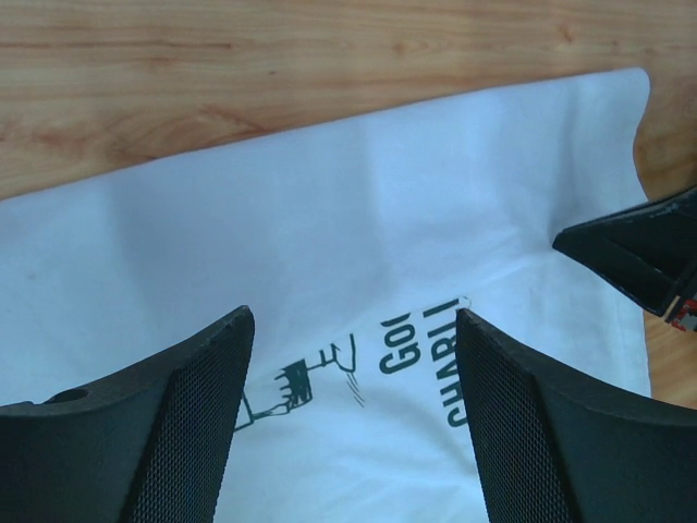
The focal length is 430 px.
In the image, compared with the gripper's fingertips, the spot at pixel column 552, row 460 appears lower.
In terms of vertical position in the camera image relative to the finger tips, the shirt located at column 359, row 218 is further up.
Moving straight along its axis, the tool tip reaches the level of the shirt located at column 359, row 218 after 104 mm.
